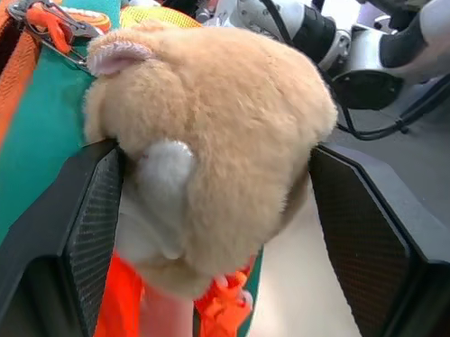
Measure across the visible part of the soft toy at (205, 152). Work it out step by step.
True size ≈ 7.9 cm
Endpoints: (191, 299), (217, 27)
Size in pixels = √((217 - 191)² + (299 - 27)²) = 273 px
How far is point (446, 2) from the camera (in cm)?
29.8
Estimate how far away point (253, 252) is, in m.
0.09
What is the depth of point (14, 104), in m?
0.11
